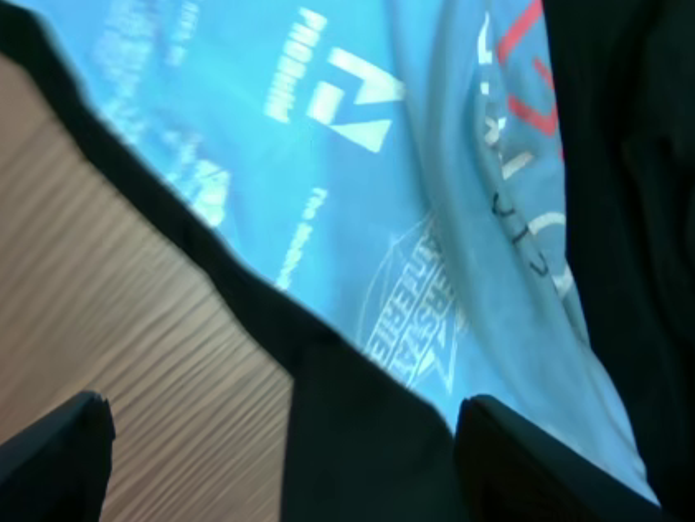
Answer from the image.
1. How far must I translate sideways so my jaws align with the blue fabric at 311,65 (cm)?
Right by 1.3 centimeters
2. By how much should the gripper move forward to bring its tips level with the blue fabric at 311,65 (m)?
Approximately 0.204 meters
